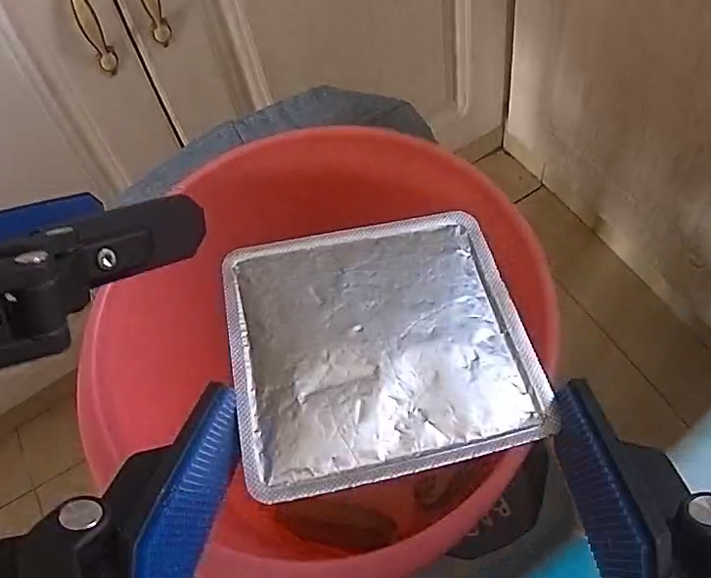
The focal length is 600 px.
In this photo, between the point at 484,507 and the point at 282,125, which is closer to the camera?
the point at 484,507

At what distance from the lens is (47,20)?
0.40 meters

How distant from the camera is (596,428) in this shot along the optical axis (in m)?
0.09

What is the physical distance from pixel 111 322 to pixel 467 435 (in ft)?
0.68

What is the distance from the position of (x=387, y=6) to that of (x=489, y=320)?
20.95 inches

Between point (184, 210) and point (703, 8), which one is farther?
point (703, 8)

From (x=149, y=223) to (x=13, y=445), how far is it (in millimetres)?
825

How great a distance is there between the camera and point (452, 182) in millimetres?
291

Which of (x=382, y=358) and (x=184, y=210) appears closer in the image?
(x=382, y=358)

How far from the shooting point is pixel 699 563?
63 mm

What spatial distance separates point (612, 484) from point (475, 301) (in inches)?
2.29

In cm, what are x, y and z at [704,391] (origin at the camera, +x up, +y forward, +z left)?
(-14.3, 68.8, -45.3)

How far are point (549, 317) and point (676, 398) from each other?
578 millimetres

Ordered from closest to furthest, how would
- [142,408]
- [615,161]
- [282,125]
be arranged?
[142,408]
[282,125]
[615,161]

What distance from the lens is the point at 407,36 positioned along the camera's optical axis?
2.020 feet

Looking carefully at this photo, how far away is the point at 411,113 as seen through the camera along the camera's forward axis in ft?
1.30

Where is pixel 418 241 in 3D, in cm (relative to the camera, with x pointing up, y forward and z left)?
(1.1, 14.1, -1.5)

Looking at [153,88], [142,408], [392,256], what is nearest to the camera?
[392,256]

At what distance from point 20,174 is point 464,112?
0.55 metres

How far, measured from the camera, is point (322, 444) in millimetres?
116

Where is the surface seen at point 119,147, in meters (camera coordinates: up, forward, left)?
(0.131, 0.535, 0.227)

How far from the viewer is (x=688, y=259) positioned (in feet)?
2.03

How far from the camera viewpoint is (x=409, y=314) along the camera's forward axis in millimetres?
131
